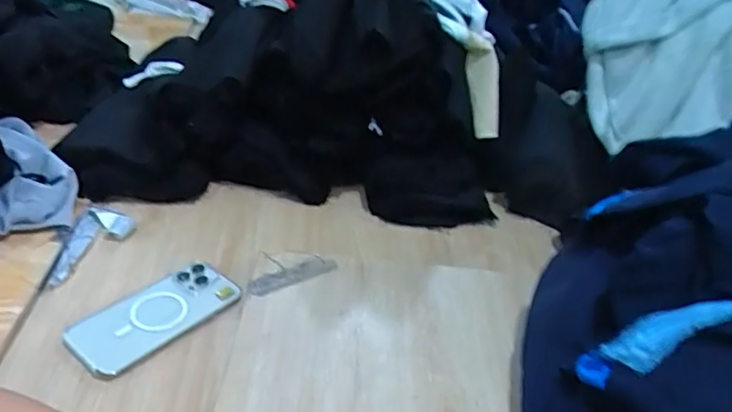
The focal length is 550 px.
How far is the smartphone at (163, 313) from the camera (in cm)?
55.3
